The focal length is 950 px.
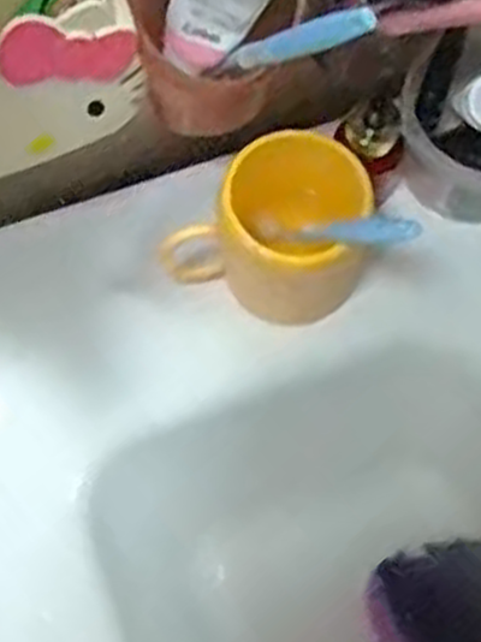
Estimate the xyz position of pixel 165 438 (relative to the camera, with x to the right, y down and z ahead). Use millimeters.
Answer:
(-48, 76, 607)

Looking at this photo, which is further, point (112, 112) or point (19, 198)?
point (19, 198)

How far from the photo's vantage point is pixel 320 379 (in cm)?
62.7

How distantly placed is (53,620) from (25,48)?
0.33m

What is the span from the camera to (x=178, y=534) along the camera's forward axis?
0.60m

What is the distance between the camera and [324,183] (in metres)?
0.55

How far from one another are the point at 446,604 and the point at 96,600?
220 mm

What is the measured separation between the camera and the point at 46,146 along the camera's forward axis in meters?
0.52

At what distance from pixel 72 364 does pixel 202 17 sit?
8.85 inches

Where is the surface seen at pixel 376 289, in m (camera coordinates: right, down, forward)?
(0.091, -0.020, 0.630)

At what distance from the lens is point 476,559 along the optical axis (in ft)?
1.94

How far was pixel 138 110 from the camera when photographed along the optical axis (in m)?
0.54

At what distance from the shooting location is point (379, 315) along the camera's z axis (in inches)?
24.76

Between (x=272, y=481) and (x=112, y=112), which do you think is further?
(x=272, y=481)

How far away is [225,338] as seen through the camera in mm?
617

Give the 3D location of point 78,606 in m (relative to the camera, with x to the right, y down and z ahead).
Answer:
(-0.100, 0.177, 0.575)

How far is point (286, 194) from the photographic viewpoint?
21.61 inches

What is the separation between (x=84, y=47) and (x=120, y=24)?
2.1cm

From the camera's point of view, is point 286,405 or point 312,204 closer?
point 312,204

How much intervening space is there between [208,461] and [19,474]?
12.0 centimetres

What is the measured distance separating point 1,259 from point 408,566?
33.1 cm
